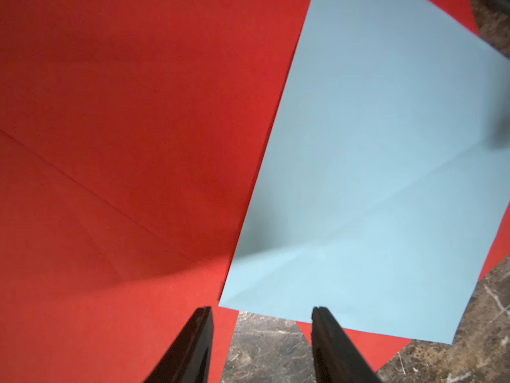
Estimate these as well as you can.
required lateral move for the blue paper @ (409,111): Right
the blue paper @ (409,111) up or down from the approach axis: Up
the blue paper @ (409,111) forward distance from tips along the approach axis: 75mm
